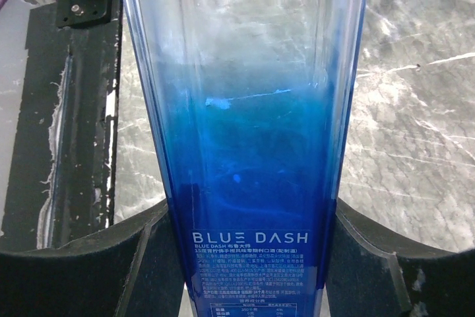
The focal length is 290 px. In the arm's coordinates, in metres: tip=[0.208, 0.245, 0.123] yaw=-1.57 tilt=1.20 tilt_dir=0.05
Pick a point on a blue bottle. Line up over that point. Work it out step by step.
Blue bottle: pixel (247, 61)
Where the gripper would land: (256, 193)
Gap right in the image ≈ 0.012 m, ignoring height (the point only appears left of the landing spot because of the viewpoint)
Gap up in the image ≈ 0.018 m
Image right, in the arm's axes = (cos(yaw), sin(yaw)) = (cos(-1.57), sin(-1.57)) = (0.001, -1.000)
Image up, in the arm's axes = (-sin(yaw), cos(yaw)) = (1.000, 0.001)
Move = gap right × image right + gap up × image up = 0.012 × (0.001, -1.000) + 0.018 × (1.000, 0.001) = (0.018, -0.012) m
Goal = tip + move = (0.208, 0.245) + (0.018, -0.012) = (0.226, 0.233) m
Length of the move = √(0.018² + (-0.012)²) = 0.022 m
Lined up already (within 0.02 m)? 0.022 ≥ 0.02, so no
